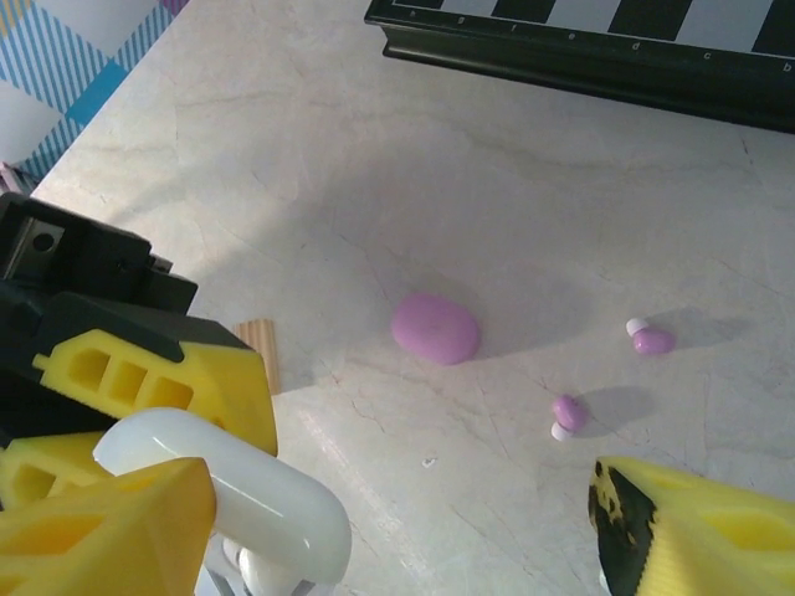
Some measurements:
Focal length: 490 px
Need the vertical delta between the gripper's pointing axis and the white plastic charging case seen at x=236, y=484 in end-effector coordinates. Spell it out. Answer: down by five millimetres
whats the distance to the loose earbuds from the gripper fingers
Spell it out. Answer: two hundred twenty-seven millimetres
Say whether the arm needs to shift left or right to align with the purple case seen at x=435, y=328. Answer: right
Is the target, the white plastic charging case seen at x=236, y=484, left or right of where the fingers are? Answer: left
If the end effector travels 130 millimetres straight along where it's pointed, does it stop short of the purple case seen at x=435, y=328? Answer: yes
